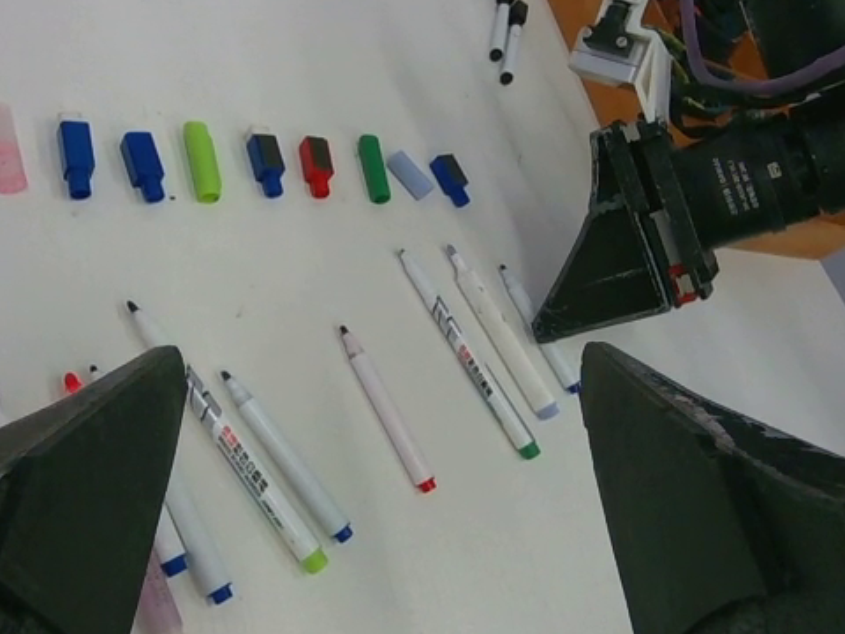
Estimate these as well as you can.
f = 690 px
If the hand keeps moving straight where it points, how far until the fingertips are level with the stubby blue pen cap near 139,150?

about 16.4 centimeters

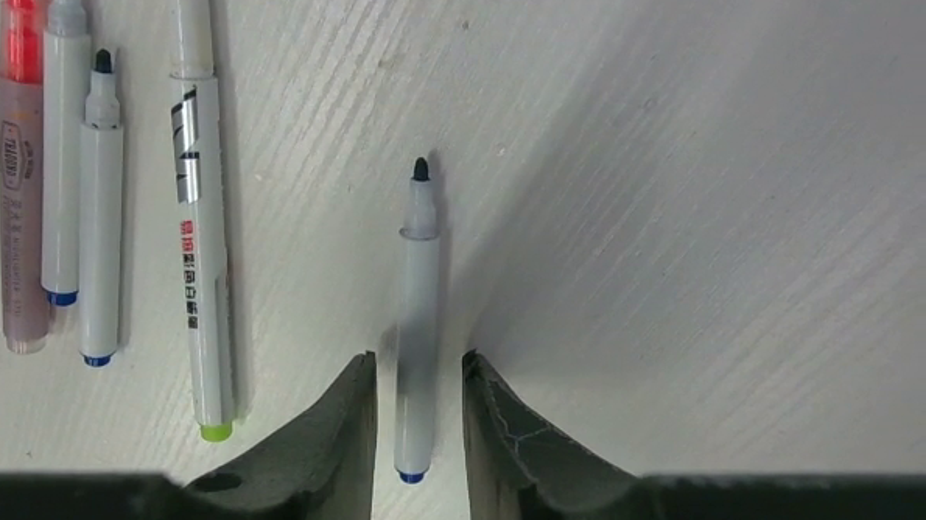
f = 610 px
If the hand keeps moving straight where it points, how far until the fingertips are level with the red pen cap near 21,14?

about 4.6 centimeters

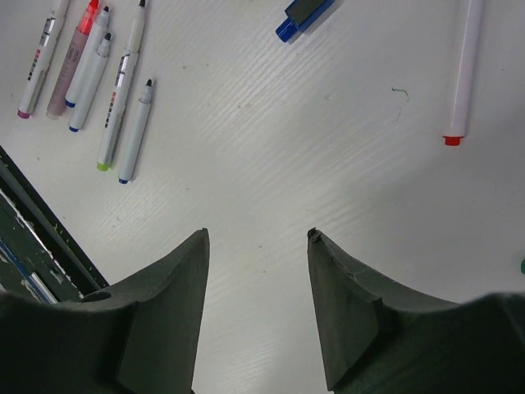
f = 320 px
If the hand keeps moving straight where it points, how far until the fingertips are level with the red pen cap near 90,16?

about 15.9 centimeters

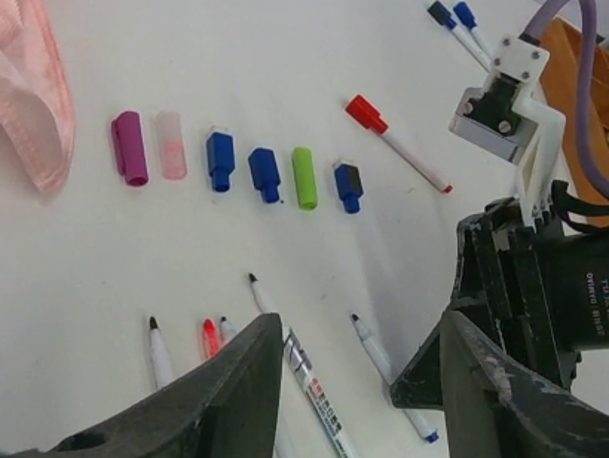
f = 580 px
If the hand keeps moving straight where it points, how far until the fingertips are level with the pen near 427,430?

about 5.4 centimeters

